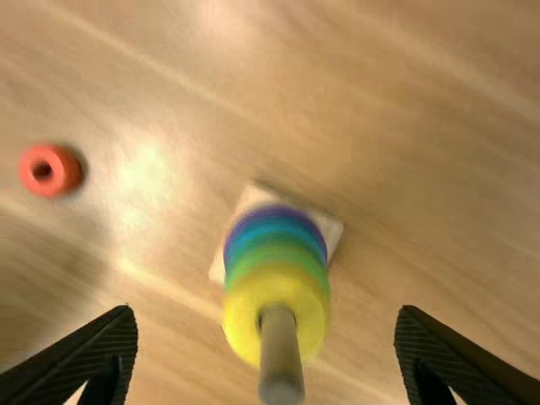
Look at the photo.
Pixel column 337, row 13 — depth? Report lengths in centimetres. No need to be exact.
25 centimetres
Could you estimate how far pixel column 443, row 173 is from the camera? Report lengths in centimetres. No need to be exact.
27 centimetres
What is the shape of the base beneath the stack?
The base appears to be square.
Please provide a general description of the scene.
A stack of coloured rings sits around an upright post on a pale, square base, viewed from above on a wooden surface. A separate reddish-orange ring lies to the left. Two dark gripper fingers are visible at the lower edges of the image.
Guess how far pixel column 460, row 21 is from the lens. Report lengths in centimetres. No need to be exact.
25 centimetres
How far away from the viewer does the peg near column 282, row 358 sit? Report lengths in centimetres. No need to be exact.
11 centimetres
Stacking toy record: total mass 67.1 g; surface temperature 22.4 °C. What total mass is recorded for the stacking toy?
67.1 g
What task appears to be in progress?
A gripper appears to be stacking coloured rings on a post or removing them from it.
